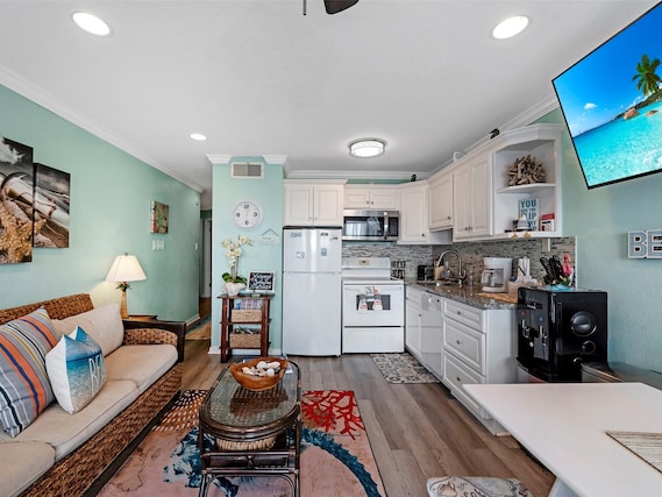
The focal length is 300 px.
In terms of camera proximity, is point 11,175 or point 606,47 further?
point 11,175

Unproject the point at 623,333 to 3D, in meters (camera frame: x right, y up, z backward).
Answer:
(1.74, -0.51, -1.87)

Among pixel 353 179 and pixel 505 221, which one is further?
pixel 353 179

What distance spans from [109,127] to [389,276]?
3773 mm

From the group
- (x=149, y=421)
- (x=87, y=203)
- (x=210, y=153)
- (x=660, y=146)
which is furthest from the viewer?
(x=210, y=153)

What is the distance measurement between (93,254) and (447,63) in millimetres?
3328

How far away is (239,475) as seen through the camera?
4.80 feet

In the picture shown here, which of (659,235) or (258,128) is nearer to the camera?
(659,235)

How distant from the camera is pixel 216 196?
3669mm

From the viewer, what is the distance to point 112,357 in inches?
86.0

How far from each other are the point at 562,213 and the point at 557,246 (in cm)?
25

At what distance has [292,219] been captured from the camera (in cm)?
388

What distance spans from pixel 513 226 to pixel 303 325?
2.47 metres

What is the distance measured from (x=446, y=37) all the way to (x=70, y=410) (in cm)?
282

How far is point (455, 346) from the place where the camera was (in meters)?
2.68

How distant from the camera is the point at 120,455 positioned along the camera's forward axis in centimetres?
171

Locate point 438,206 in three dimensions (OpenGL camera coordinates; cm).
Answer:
(132, 52, -376)

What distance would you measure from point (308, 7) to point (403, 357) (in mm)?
3516

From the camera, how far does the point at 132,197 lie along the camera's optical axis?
10.9ft

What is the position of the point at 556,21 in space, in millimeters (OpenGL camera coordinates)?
(1141, 1154, -1569)

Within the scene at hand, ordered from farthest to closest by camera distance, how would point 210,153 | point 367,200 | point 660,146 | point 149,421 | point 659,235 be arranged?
point 367,200 > point 210,153 > point 149,421 > point 659,235 > point 660,146

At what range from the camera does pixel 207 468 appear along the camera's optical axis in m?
1.48

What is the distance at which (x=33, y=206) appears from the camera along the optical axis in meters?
2.08
